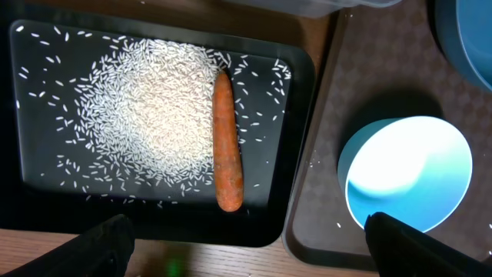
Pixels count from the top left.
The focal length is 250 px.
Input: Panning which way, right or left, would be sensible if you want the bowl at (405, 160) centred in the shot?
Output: right
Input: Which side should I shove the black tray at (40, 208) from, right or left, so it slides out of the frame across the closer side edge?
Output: right
